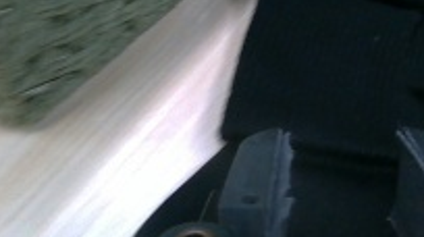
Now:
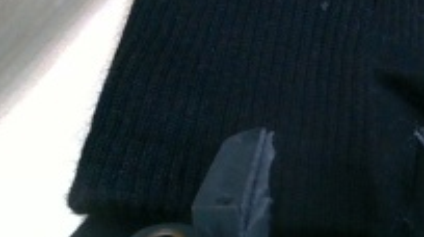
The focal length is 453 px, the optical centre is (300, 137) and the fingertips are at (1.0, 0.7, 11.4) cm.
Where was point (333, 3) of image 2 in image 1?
[382, 36]
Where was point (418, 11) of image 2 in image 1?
out of view
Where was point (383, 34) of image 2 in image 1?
[413, 61]
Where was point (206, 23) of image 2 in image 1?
[297, 42]
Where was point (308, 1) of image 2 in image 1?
[366, 33]
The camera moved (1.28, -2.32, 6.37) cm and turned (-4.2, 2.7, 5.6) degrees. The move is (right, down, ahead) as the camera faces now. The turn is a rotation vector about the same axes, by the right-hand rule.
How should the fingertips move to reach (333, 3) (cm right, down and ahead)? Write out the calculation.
In image 1: (382, 36)
Lens distortion: small, but the parallax is too slight for a reliable depth
Estimated depth ≈ 14.1 cm
Right of the camera = (x - centre x) * depth / focal length = (333 - 300) * 14.1 / 453 = 1.0 cm
Down from the camera = (y - centre y) * depth / focal length = (3 - 137) * 14.1 / 453 = -4.2 cm
From the fingertips = (right, down, depth) - fingertips = (1.0, -4.2, 14.1) - (1.0, 0.7, 11.4) = (0.0, -4.9, 2.7) cm
Would the fingertips close on that exact spot? no
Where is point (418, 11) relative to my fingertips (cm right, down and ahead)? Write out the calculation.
In image 1: out of view, so can't triangulate
Estimated depth ≈ 15.7 cm
Right of the camera = (x - centre x) * depth / focal length = (418 - 300) * 15.7 / 453 = 4.1 cm
Down from the camera = (y - centre y) * depth / focal length = (11 - 137) * 15.7 / 453 = -4.4 cm
From the fingertips = (right, down, depth) - fingertips = (4.1, -4.4, 15.7) - (1.0, 0.7, 11.4) = (3.1, -5.1, 4.3) cm
Would the fingertips close on that exact spot? no
